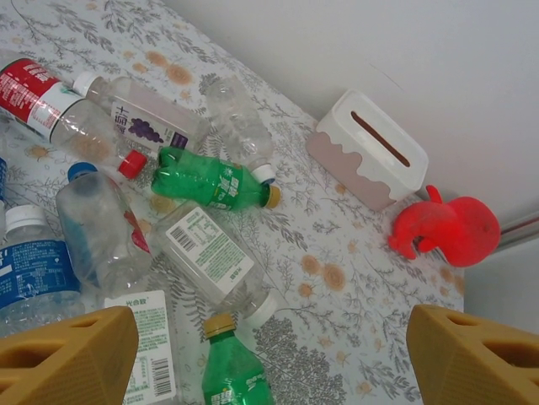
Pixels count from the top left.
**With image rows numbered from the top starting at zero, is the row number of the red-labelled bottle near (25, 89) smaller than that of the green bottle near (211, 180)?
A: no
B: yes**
B: yes

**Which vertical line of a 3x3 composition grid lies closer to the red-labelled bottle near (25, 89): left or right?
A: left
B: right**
A: left

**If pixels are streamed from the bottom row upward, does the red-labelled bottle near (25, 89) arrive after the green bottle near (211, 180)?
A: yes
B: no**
A: yes

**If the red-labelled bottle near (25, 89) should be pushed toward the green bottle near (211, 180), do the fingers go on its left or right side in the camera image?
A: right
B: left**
B: left

